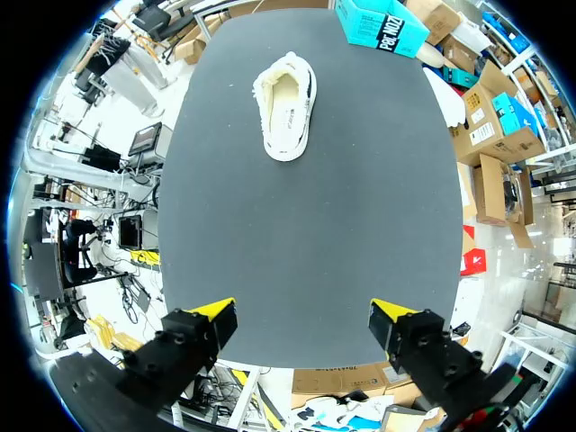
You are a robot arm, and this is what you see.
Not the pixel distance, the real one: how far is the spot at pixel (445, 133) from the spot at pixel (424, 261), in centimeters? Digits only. 32.5
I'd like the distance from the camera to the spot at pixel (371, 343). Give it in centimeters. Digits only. 32.0
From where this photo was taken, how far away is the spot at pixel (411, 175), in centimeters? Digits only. 32.3
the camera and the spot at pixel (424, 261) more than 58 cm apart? no
